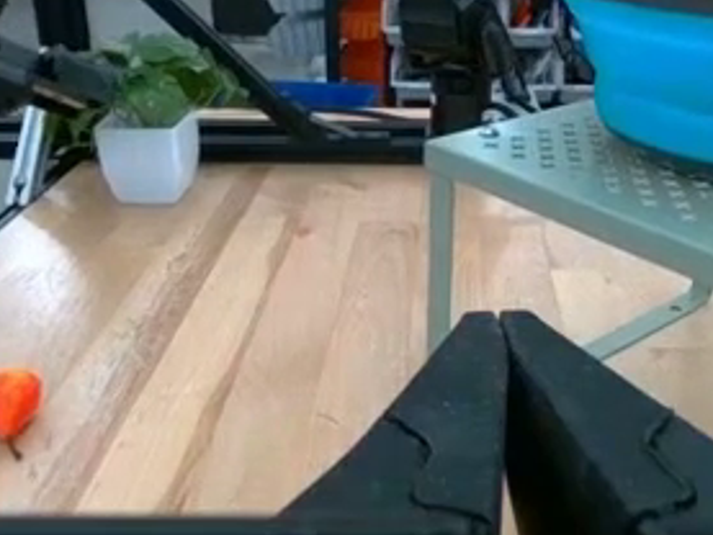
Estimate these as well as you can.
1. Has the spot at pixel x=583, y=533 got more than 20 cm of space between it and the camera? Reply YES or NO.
NO.
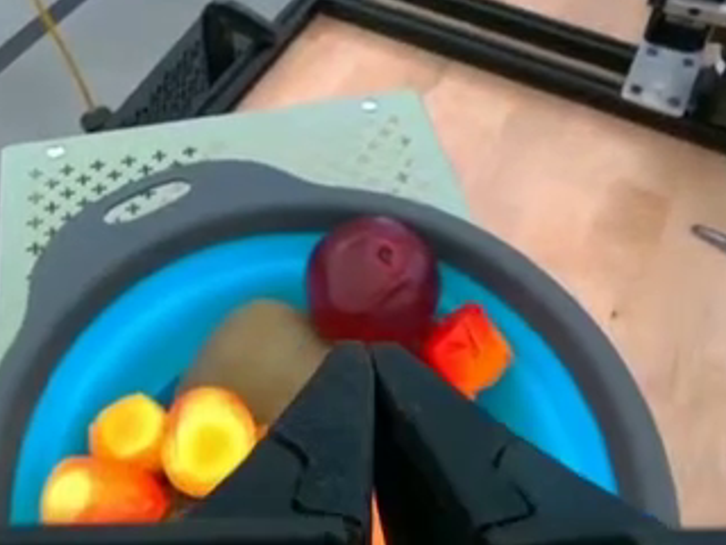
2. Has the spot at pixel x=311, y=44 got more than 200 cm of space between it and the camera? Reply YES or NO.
NO.
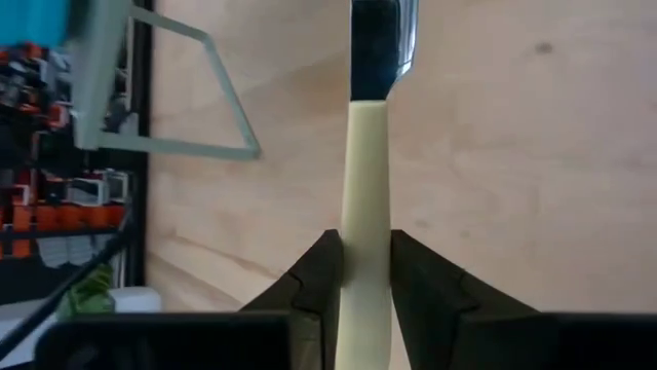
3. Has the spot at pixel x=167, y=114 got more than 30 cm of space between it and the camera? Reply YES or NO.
YES.
